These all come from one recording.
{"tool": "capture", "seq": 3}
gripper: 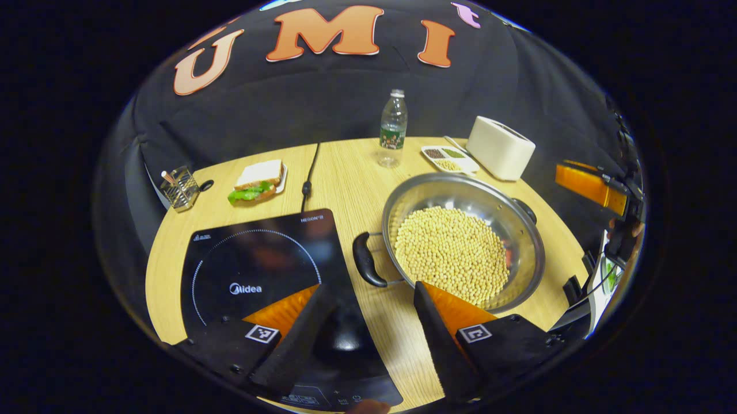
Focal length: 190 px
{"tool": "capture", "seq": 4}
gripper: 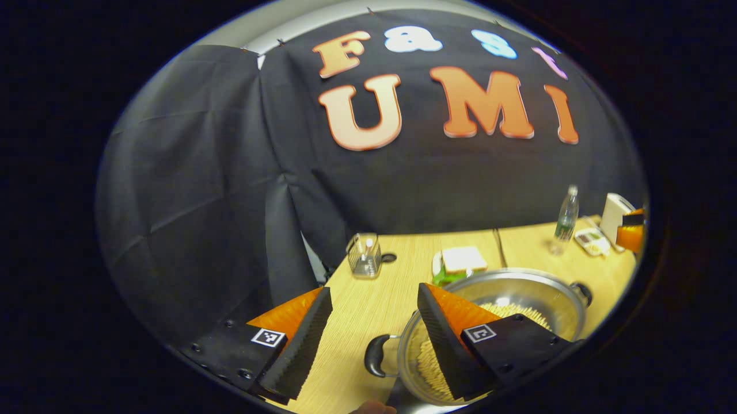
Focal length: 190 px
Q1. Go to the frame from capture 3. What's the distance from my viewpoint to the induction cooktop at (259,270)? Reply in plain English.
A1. I'd say 18 cm.

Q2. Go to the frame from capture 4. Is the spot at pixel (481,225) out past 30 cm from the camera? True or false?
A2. true

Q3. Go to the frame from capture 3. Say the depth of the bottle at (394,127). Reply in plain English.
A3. I'd say 34 cm.

